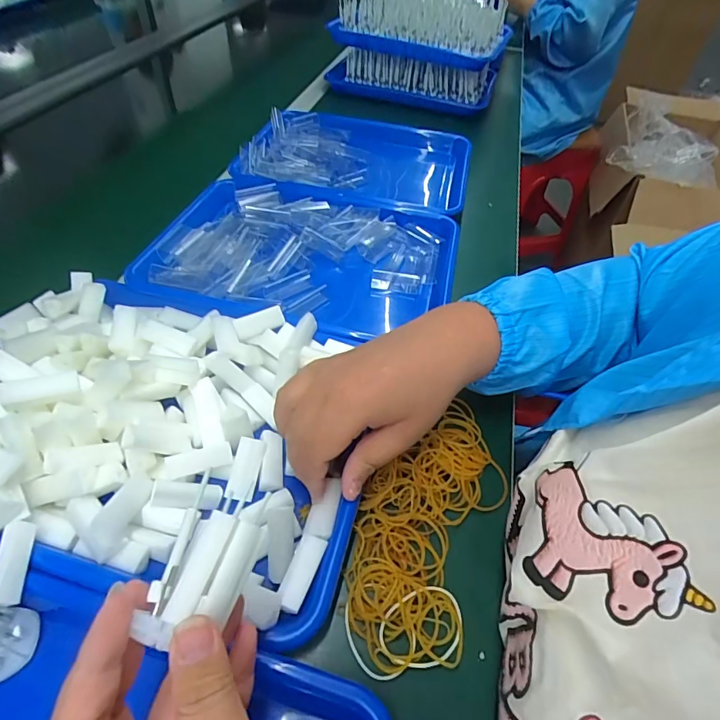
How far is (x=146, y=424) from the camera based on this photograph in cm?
31.8

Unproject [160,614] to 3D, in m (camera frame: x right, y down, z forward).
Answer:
(-0.082, 0.104, 0.178)

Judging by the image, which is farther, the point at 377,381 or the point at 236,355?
the point at 236,355

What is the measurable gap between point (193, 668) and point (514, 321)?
278 millimetres

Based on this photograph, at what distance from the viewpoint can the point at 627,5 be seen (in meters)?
1.148

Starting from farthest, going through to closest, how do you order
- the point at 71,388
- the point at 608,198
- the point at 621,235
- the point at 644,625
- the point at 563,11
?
the point at 608,198 > the point at 563,11 > the point at 621,235 > the point at 71,388 > the point at 644,625

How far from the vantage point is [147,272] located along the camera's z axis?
440 millimetres

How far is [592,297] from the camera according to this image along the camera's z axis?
349 mm

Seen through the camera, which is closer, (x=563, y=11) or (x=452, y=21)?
(x=452, y=21)

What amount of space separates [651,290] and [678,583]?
0.233m

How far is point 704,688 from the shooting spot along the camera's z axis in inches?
6.18

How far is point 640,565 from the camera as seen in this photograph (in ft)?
0.653

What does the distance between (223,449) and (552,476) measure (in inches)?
8.86

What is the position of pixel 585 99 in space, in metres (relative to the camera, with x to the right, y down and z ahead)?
(0.697, -0.806, 1.344)

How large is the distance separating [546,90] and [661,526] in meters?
1.515

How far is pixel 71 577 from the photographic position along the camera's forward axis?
0.266 m

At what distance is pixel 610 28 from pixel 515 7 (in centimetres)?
26.6

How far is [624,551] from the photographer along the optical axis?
0.203 meters

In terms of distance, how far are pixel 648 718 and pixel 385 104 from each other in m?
0.951

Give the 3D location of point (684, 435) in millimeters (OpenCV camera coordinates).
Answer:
(139, 32, 186)

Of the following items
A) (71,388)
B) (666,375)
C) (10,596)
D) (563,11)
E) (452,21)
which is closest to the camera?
(666,375)

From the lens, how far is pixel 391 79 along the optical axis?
2.876ft

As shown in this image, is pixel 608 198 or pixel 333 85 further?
pixel 608 198
